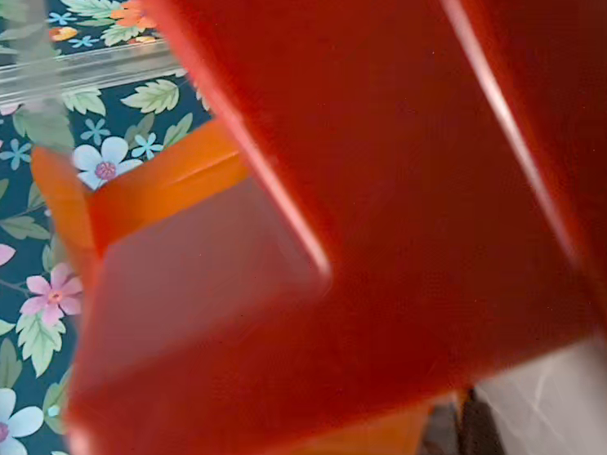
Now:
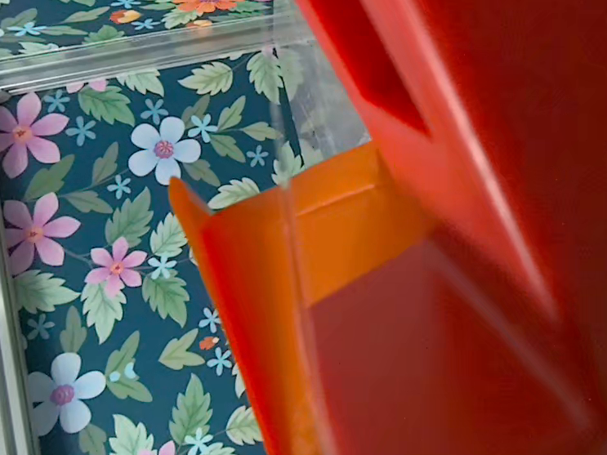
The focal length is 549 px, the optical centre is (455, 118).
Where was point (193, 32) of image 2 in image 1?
[135, 49]
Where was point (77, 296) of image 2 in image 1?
[11, 328]
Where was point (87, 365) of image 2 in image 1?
[22, 401]
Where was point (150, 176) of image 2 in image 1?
hidden
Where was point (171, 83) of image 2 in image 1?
[113, 102]
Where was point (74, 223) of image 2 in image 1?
[8, 251]
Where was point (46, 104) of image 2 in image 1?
out of view
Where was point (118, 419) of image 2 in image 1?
out of view
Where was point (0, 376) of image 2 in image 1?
out of view
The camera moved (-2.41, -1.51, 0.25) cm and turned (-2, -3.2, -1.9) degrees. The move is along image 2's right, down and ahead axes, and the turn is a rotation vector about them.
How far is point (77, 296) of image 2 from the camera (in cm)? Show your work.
Same point in image 1: (11, 328)
Lens distortion: small, but non-square pixels can throw off triangulation
Depth by eye ≈ 68.7 cm
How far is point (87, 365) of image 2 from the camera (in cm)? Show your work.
Same point in image 1: (22, 401)
Lens distortion: small, but non-square pixels can throw off triangulation
Depth by eye ≈ 67.6 cm
